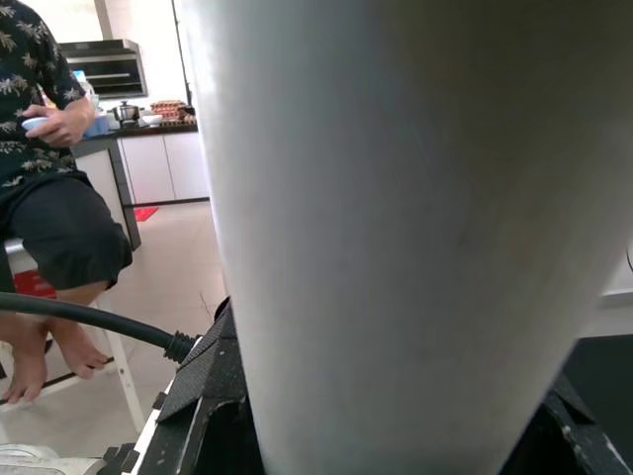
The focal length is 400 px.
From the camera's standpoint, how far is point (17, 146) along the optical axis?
1.023 meters

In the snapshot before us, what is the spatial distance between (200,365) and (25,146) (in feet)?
4.084

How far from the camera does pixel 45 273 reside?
946mm

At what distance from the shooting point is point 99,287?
0.996 metres

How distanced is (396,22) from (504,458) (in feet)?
0.220

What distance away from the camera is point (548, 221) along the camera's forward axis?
4.5cm

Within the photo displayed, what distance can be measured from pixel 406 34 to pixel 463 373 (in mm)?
43

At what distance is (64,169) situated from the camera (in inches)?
42.65

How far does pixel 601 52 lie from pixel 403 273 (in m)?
0.029

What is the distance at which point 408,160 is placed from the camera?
0.136 feet

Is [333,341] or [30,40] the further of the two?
[30,40]

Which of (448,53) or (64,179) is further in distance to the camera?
(64,179)

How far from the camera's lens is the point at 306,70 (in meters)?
0.040

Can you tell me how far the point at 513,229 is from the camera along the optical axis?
45 millimetres

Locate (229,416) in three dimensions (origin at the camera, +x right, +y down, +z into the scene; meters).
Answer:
(-0.014, 0.028, 0.062)

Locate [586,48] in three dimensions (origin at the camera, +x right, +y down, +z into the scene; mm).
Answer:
(26, -18, 38)

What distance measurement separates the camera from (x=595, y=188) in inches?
1.74

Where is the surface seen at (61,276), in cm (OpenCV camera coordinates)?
(-60.5, 9.9, 94.5)
